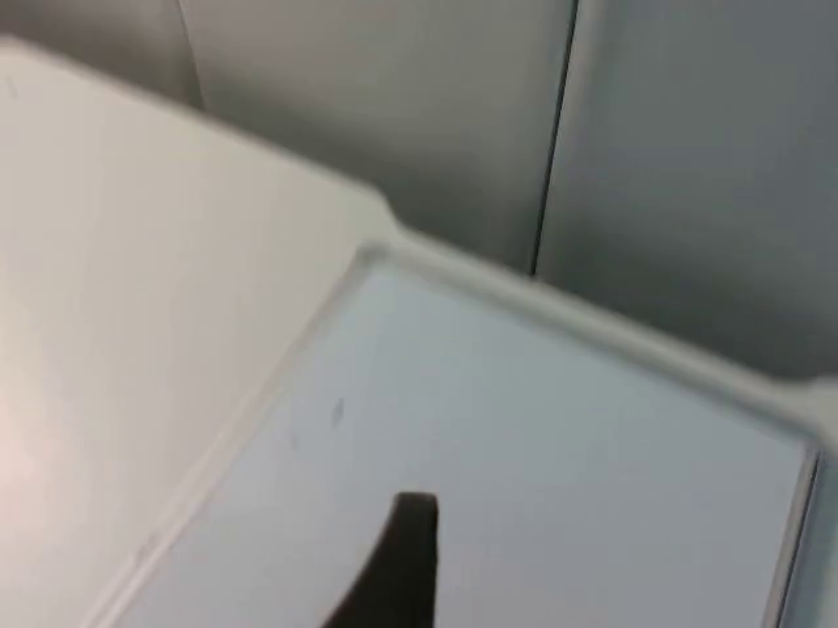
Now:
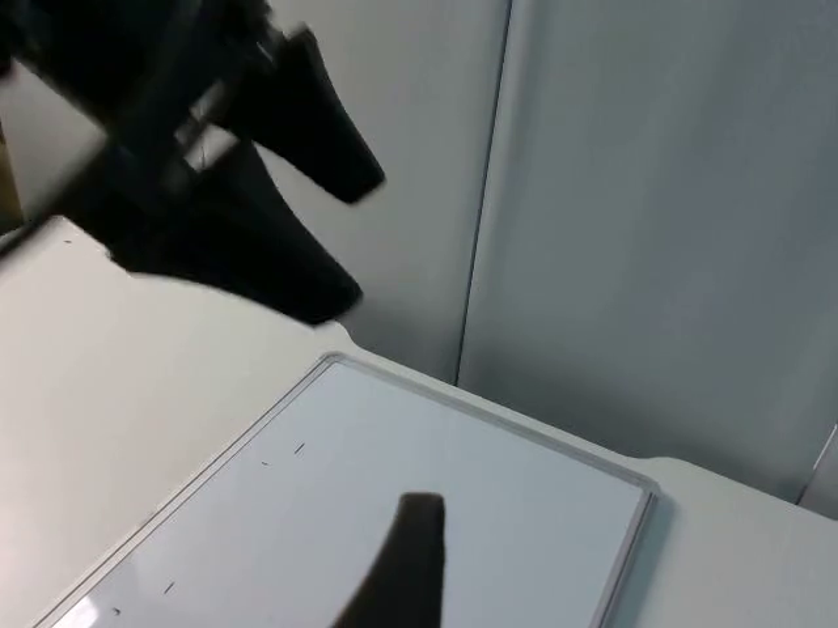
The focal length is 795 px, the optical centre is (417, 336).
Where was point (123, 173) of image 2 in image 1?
moved
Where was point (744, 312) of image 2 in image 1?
out of view
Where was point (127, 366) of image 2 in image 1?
[118, 341]
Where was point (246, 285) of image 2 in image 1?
moved
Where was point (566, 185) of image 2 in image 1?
[687, 72]
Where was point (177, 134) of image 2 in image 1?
moved
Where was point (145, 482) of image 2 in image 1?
[147, 507]
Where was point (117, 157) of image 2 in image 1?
moved
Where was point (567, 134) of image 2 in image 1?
out of view
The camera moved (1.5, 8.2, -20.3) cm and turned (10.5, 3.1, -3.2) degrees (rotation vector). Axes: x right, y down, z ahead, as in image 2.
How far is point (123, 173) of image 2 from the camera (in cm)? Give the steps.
In image 1: it moved, so can't triangulate
Estimated depth ≈ 21.7 cm
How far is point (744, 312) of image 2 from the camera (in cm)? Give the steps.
In image 1: out of view, so can't triangulate
Estimated depth ≈ 75.9 cm
